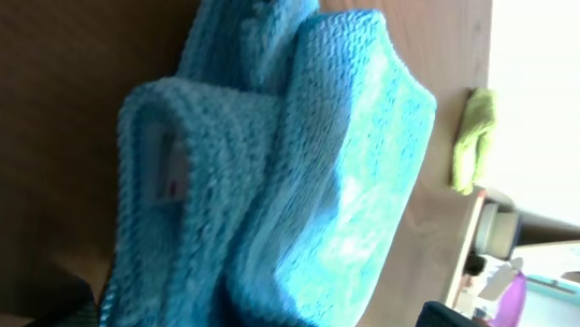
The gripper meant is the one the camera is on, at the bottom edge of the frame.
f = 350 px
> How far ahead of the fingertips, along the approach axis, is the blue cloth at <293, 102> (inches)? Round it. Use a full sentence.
Along the gripper's pointing direction, the blue cloth at <293, 102> lies ahead of the fingertips by 1 in.
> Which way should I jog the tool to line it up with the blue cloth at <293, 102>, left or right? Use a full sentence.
Compared with the jaws, the blue cloth at <293, 102> is off to the right.
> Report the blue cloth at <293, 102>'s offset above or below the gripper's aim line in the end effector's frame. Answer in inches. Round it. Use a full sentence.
The up/down move of the end effector in its own frame that lines it up with the blue cloth at <293, 102> is 2 in up.
